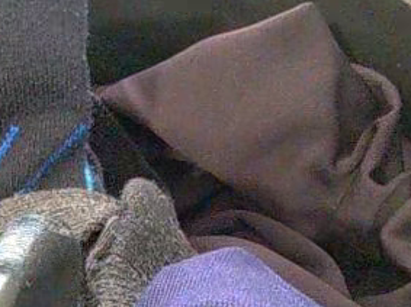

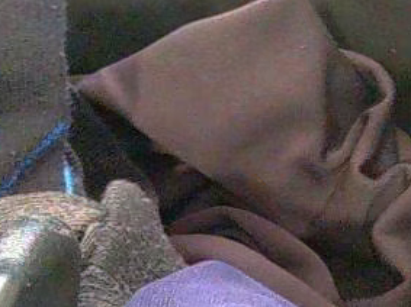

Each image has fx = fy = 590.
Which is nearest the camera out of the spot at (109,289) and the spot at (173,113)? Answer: spot at (109,289)
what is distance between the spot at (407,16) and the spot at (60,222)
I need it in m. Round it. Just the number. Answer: 0.13
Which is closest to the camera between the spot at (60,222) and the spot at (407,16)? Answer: spot at (60,222)
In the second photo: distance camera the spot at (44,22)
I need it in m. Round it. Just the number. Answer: 0.14
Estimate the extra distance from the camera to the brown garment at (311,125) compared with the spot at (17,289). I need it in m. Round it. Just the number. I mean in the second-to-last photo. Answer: 0.10
